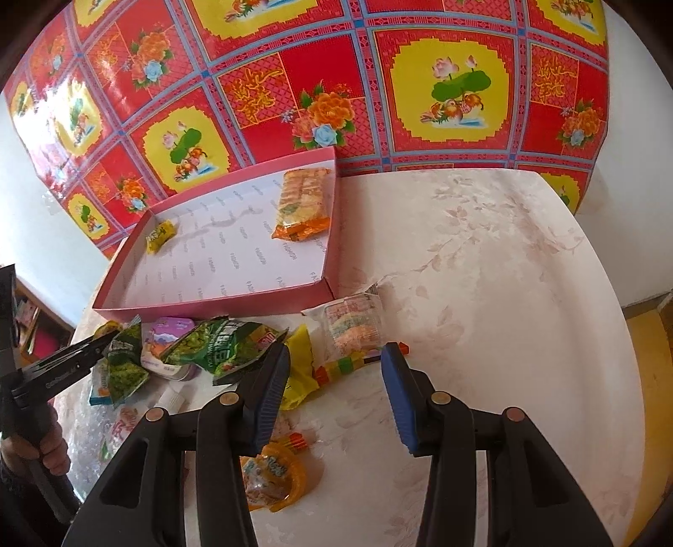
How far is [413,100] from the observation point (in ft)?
0.611

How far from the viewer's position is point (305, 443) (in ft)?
0.384

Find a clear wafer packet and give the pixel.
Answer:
(353, 322)

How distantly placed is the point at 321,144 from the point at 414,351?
0.213m

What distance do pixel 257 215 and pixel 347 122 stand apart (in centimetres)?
12.9

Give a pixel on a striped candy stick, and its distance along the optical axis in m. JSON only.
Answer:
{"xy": [348, 364], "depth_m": 0.135}

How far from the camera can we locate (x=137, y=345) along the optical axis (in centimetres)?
16.4

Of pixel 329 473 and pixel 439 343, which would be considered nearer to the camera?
pixel 329 473

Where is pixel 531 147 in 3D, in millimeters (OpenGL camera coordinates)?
(216, 148, -195)

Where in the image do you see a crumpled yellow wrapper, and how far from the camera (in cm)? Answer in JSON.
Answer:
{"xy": [300, 370], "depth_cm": 12.9}

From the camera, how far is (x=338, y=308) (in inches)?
5.60

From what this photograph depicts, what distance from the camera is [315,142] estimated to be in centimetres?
23.6

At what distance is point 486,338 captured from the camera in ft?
0.421

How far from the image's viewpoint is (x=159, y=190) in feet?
0.925

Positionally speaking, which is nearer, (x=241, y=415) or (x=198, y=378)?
(x=241, y=415)

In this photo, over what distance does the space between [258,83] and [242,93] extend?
0.020 meters

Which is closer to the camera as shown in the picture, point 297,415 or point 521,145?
point 297,415

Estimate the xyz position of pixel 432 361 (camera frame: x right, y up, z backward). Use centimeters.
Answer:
(5.4, -4.4, -13.2)

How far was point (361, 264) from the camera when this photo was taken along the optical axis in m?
0.184

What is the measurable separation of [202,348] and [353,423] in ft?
0.314
